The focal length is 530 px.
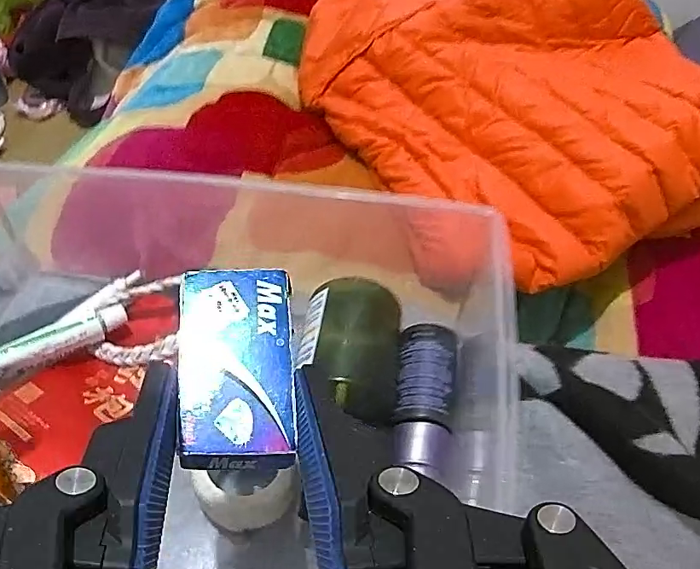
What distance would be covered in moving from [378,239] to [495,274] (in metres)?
0.056

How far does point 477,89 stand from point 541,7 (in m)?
0.141

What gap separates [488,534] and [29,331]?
9.75 inches

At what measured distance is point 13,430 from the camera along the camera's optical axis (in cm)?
17.0

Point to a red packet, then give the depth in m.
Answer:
(61,412), 0.186 m

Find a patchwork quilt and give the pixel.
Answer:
(240,130)

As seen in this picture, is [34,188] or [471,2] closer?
[34,188]

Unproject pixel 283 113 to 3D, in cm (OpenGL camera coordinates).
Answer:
(-6.3, 17.2, -50.8)

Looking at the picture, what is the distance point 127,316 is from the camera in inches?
8.97

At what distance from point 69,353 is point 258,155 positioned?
0.289 meters

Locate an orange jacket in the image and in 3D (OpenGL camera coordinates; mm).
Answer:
[521,112], at (151, 141, -417)

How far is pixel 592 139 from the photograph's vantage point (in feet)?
1.267

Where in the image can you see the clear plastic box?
(495,283)

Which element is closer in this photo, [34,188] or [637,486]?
[637,486]

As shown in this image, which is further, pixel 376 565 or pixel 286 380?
pixel 286 380

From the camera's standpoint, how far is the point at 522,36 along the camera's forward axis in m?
0.475

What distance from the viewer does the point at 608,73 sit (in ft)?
1.432

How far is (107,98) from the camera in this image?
2.726 feet

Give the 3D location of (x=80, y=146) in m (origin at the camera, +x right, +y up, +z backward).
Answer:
(-0.292, 0.153, -0.510)

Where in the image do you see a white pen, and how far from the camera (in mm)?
(36, 352), 200 mm

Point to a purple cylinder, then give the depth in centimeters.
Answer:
(424, 385), 20.0 centimeters

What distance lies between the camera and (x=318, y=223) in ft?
0.702

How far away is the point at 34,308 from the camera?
249mm
